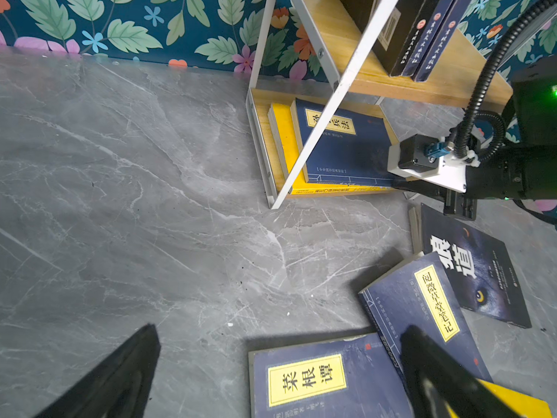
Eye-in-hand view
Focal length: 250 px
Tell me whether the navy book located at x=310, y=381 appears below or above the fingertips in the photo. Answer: below
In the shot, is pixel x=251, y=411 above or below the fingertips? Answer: below
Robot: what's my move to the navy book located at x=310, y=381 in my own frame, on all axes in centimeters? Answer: 2.8 to the right, then 19.2 down, then 8.9 forward
